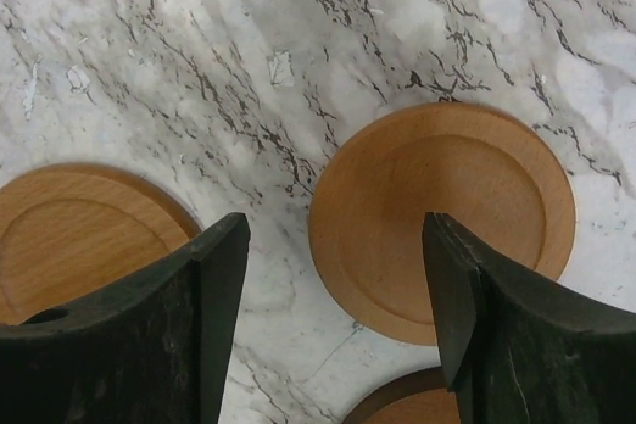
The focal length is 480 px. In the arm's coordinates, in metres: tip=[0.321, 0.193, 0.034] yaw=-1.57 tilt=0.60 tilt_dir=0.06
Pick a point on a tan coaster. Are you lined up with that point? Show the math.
Tan coaster: at (464, 160)
Spot straight below the gripper: (337, 205)
Error right in the picture ≈ 0.042 m
Error up in the picture ≈ 0.016 m
Picture right, in the arm's axes = (cos(yaw), sin(yaw)) = (cos(-1.57), sin(-1.57)) = (0.001, -1.000)
Picture up, in the arm's axes = (-sin(yaw), cos(yaw)) = (1.000, 0.001)
Move = error right × picture right + error up × picture up = 0.042 × (0.001, -1.000) + 0.016 × (1.000, 0.001) = (0.016, -0.042) m
Target = tip + move = (0.321, 0.193) + (0.016, -0.042) = (0.337, 0.151) m
Distance to move = √(0.016² + (-0.042)²) = 0.045 m
Lined up (within 0.02 m)? 0.045 ≥ 0.02, so no
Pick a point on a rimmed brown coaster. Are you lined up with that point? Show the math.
Rimmed brown coaster: at (409, 414)
Spot straight below the gripper: (337, 205)
Error right in the picture ≈ 0.027 m
Error up in the picture ≈ -0.087 m
Picture right, in the arm's axes = (cos(yaw), sin(yaw)) = (cos(-1.57), sin(-1.57)) = (0.001, -1.000)
Picture up, in the arm's axes = (-sin(yaw), cos(yaw)) = (1.000, 0.001)
Move = error right × picture right + error up × picture up = 0.027 × (0.001, -1.000) + (-0.087) × (1.000, 0.001) = (-0.087, -0.027) m
Target = tip + move = (0.321, 0.193) + (-0.087, -0.027) = (0.234, 0.166) m
Distance to move = √((-0.087)² + (-0.027)²) = 0.091 m
Lined up (within 0.02 m)? 0.091 ≥ 0.02, so no
